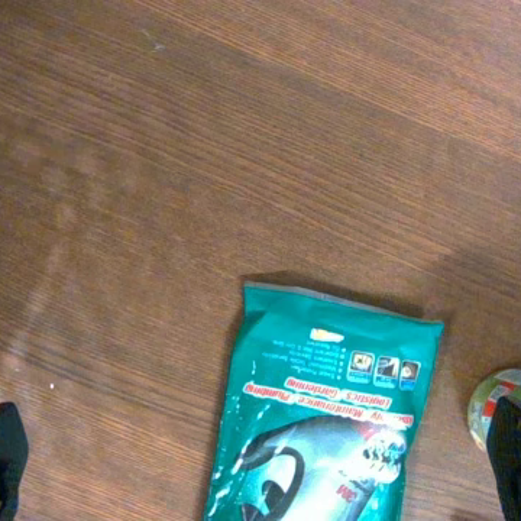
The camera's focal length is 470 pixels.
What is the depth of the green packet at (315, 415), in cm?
31.7
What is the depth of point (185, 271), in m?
0.339
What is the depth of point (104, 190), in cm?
34.1
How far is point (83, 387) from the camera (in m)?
0.328
